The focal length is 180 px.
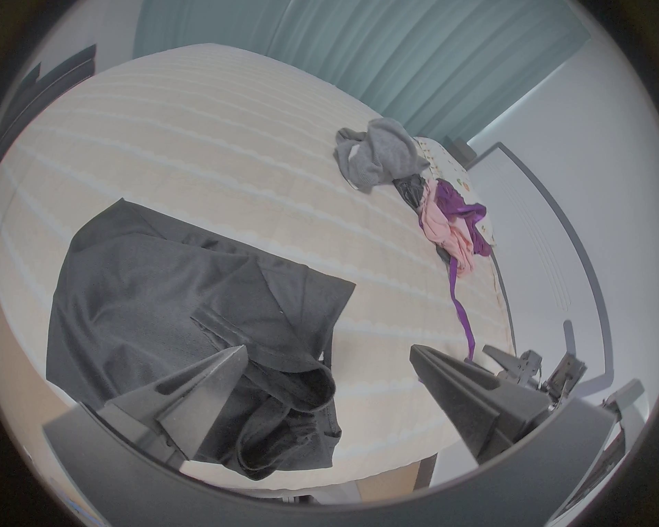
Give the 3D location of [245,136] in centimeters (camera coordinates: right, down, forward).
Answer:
(-14.7, -22.5, 25.6)

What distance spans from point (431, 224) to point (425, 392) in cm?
35.8

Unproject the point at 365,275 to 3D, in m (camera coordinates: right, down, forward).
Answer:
(0.053, 0.017, 0.257)

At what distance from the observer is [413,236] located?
0.375 metres

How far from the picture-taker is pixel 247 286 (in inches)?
6.30

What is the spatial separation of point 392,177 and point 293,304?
39.7cm

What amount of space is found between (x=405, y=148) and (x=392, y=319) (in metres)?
0.376

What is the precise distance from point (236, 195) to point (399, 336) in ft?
0.981

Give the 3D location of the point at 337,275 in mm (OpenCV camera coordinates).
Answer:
(10, 16, 233)

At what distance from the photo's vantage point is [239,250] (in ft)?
0.568

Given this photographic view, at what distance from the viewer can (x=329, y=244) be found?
0.248m

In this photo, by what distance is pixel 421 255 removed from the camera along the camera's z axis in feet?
1.180

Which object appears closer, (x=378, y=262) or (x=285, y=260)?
(x=285, y=260)

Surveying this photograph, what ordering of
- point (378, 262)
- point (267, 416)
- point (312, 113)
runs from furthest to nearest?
1. point (312, 113)
2. point (378, 262)
3. point (267, 416)

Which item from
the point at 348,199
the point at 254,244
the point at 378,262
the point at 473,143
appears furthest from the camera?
the point at 473,143

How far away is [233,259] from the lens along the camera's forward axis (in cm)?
16.3

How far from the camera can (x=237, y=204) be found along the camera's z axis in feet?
0.666

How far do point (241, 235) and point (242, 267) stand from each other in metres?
0.047

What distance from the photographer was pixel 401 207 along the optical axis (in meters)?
0.404

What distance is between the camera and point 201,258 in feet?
0.477

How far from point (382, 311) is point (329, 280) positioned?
3.82 inches

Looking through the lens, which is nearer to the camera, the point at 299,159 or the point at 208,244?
the point at 208,244

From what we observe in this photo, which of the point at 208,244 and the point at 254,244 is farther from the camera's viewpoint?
the point at 254,244
